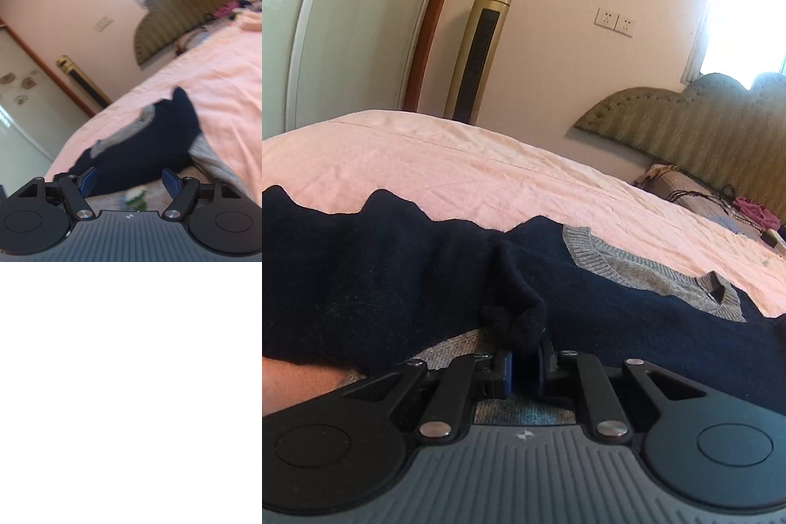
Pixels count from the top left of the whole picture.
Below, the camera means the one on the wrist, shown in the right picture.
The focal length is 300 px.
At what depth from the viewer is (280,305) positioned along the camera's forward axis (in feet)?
0.381

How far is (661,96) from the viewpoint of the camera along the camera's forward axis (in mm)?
1025

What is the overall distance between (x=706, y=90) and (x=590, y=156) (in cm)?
63.3

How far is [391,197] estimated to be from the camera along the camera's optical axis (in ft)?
0.646

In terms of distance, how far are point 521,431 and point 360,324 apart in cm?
8.9

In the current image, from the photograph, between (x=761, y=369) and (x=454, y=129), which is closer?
(x=761, y=369)

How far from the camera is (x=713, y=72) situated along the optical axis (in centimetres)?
91.4

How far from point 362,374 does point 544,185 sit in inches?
12.21

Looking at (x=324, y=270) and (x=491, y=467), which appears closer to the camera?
(x=491, y=467)

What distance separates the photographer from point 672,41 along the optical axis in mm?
910

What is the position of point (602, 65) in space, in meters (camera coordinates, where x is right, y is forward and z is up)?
(0.321, 1.020, 0.814)

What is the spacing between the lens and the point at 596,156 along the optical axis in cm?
123.6

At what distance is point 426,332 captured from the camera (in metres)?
0.138

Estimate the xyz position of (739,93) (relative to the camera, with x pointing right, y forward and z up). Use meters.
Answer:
(0.960, 0.919, 0.760)

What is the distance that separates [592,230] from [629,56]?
1.131 meters

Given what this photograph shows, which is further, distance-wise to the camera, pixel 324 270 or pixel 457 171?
pixel 457 171

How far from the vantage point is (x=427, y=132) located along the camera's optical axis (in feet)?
1.402
